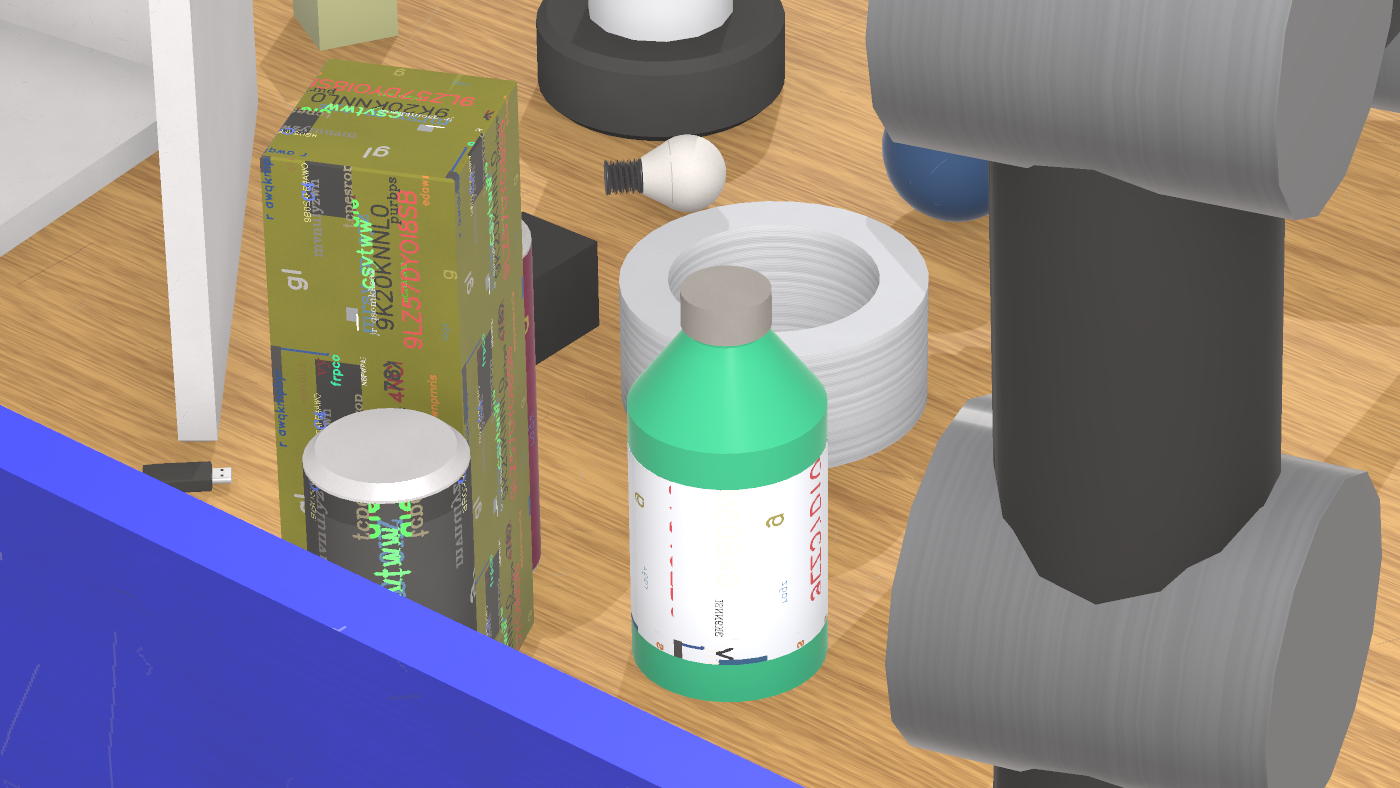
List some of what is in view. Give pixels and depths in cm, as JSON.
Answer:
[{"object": "plug", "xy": [189, 475], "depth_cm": 211.4}, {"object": "bottle", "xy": [728, 501], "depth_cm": 195.8}]

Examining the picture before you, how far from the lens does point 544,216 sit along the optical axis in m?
2.280

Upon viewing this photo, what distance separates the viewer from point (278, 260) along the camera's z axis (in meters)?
1.908

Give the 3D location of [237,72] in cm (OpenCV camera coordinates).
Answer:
(-17.4, -12.1, 225.2)

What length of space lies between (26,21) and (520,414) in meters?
0.476

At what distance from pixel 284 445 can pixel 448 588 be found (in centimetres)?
8.8

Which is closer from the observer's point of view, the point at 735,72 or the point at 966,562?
the point at 966,562

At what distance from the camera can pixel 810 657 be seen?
2007 mm

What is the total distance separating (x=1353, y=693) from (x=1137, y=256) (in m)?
0.207

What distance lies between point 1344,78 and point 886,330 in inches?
19.45

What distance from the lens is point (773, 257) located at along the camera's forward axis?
2.183m

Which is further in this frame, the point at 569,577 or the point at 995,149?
the point at 569,577

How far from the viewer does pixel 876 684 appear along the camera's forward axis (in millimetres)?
2007

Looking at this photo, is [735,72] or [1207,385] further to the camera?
[735,72]

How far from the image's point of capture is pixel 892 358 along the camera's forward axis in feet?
6.950

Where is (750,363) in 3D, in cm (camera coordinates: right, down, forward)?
(1.6, -1.0, 195.2)

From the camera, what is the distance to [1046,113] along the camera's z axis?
1608 mm

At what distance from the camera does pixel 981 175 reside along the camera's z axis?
2.240 m
